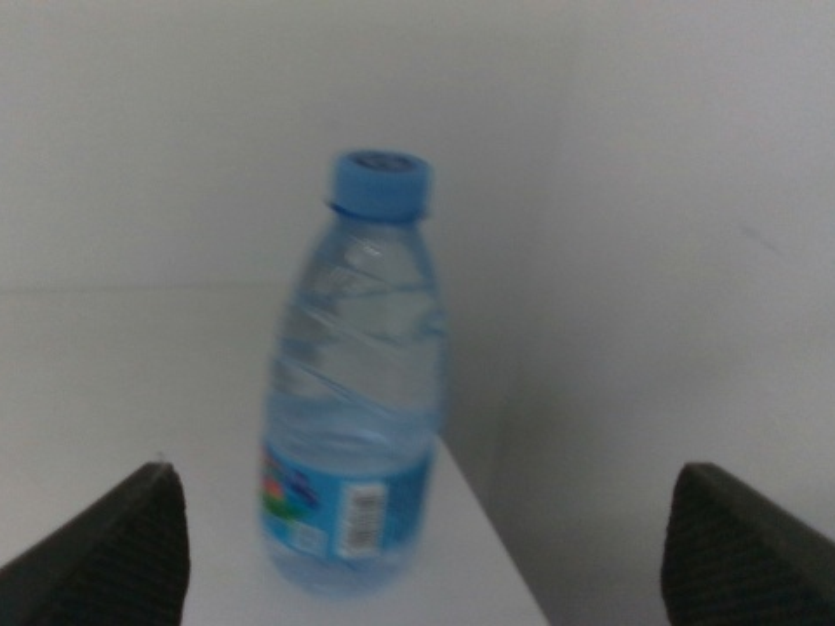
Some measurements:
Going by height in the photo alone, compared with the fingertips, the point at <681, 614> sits lower.
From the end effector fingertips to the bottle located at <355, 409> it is 5.9 inches.
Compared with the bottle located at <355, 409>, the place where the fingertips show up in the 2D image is lower.
